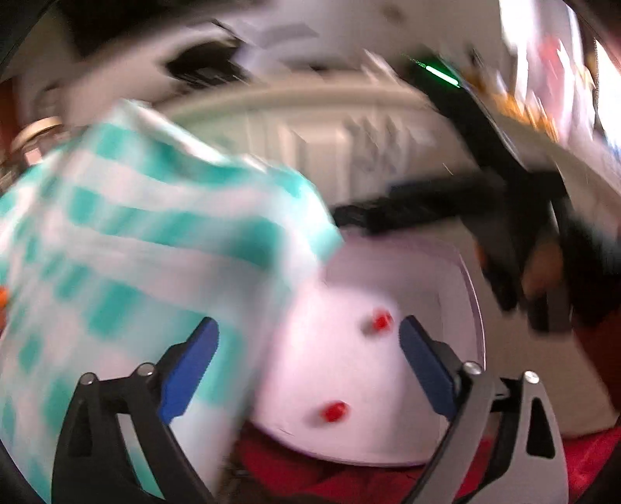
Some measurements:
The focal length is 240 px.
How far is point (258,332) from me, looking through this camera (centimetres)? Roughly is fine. 13
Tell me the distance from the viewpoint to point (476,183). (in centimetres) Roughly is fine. 9
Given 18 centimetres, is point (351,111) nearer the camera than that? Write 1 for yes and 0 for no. 0
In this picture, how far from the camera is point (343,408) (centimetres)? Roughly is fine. 25
